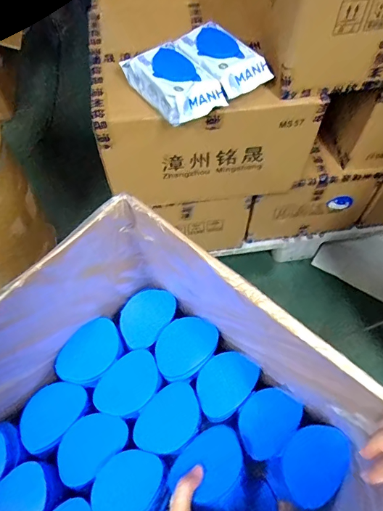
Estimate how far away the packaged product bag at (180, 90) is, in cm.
79.3
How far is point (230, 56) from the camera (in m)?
0.80
